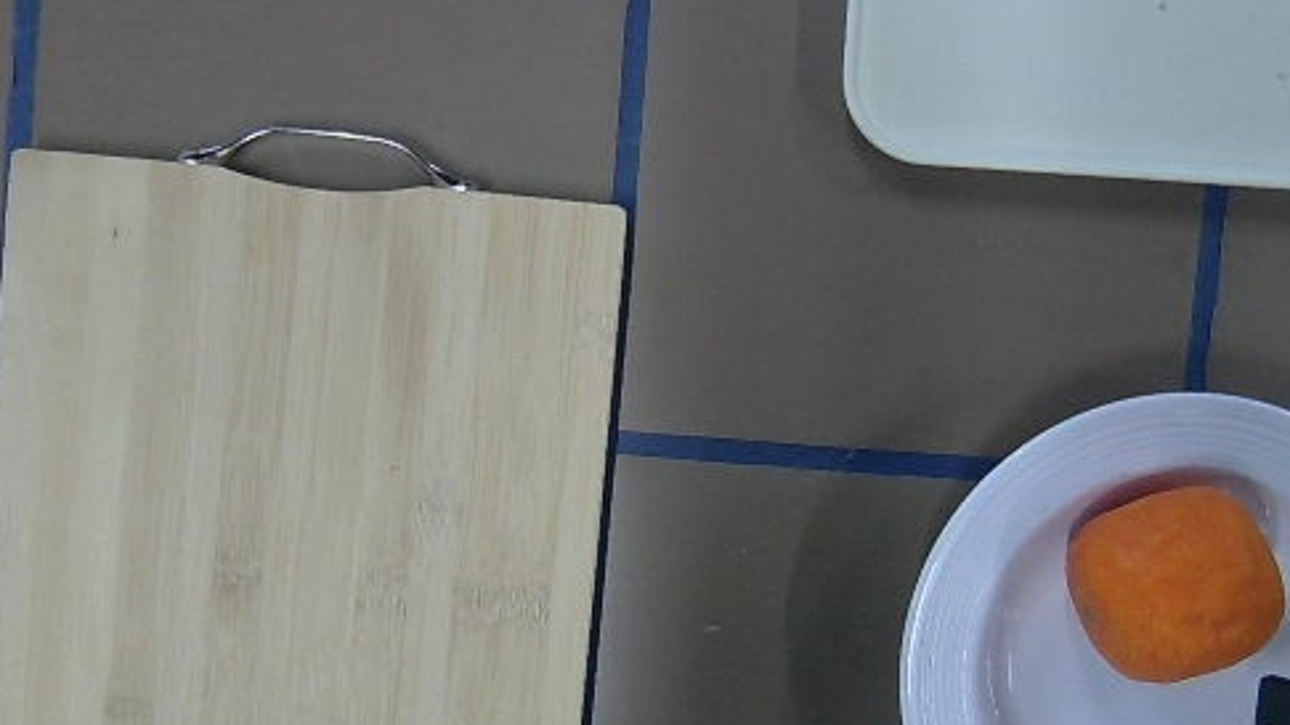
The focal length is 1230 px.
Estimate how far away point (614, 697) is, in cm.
51.6
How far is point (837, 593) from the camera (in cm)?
51.6
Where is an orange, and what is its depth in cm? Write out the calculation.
Location: (1177, 588)
Edge pixels: (1081, 616), (1272, 552)
Size in pixels = √((1272 - 1081)² + (616 - 552)²) = 201 px
True size ≈ 7.4 cm
Distance from the camera = focal length · true size / size in pixels = 1230 · 7.4 / 201 = 45.3 cm
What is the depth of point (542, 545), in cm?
50.6
